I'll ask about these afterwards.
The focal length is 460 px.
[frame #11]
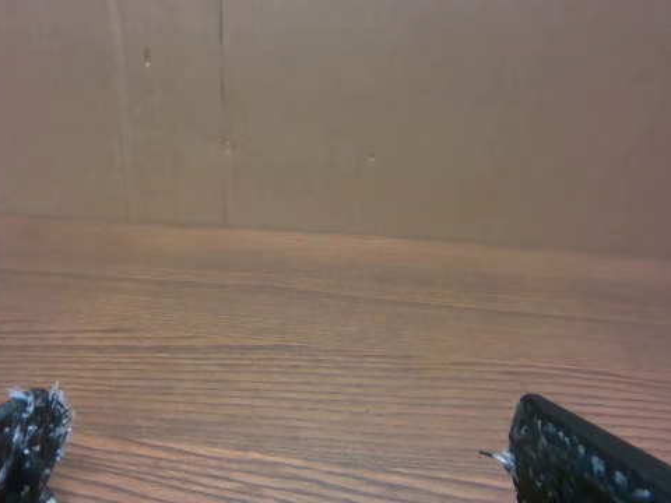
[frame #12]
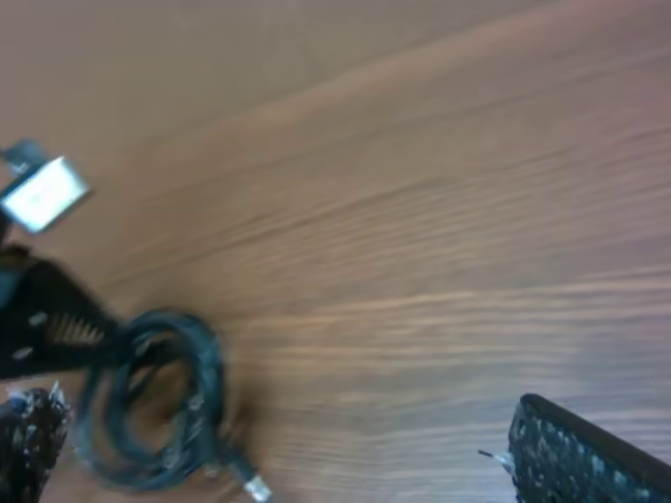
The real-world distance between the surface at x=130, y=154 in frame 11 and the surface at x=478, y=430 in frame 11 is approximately 54.0 cm.
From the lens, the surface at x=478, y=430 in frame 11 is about 33.6 cm away.
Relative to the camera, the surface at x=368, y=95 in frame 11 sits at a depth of 56.7 cm.
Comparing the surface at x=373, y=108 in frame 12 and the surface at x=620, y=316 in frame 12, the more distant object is the surface at x=373, y=108 in frame 12.
